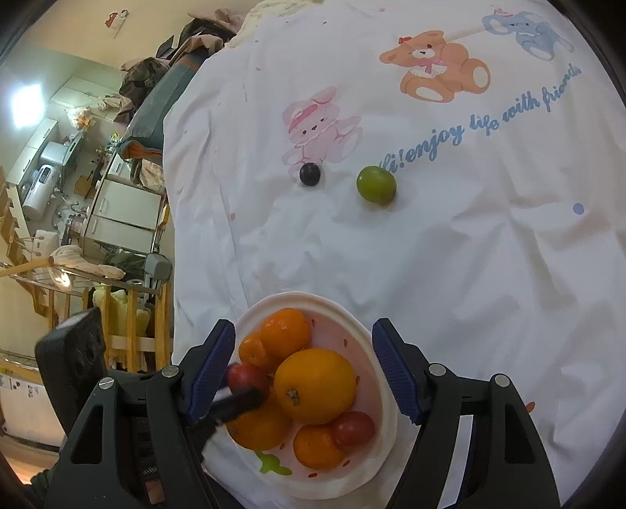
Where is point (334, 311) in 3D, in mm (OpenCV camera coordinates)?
(23, 38, 180)

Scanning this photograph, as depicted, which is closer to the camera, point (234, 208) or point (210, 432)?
point (210, 432)

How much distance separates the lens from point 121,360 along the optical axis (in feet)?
4.482

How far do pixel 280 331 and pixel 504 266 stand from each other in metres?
0.173

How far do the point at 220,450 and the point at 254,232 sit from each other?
287mm

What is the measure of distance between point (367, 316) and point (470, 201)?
0.380ft

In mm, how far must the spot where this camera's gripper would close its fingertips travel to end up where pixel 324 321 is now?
68

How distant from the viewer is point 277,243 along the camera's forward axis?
0.263 m

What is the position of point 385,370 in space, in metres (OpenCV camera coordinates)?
(0.036, 0.048, 0.094)

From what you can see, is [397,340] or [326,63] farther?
[326,63]

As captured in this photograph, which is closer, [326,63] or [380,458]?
[380,458]

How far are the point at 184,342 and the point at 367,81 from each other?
0.425m

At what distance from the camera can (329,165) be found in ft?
0.788

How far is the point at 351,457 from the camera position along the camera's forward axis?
144 mm

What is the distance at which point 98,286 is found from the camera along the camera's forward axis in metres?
1.468

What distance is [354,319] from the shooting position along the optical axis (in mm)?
165

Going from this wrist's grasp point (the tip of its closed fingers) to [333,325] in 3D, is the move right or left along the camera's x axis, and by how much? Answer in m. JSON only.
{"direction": "right", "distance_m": 0.022}

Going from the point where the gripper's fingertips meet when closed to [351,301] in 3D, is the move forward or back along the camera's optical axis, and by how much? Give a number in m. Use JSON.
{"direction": "forward", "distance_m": 0.060}

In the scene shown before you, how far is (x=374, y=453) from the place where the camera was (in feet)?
0.417

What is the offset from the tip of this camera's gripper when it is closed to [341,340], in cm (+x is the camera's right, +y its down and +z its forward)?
(2.9, 2.7, 5.6)

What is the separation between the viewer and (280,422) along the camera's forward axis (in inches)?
6.97

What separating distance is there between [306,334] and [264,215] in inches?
6.19

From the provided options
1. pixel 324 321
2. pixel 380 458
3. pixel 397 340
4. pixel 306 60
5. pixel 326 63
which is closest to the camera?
pixel 397 340

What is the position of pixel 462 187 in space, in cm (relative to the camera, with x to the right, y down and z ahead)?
(11.6, -5.4, 14.4)

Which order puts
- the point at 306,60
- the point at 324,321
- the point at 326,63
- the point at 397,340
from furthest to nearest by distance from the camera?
the point at 306,60 > the point at 326,63 > the point at 324,321 > the point at 397,340

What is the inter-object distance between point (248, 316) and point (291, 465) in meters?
0.162

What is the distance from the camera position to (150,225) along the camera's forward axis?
2.219 metres
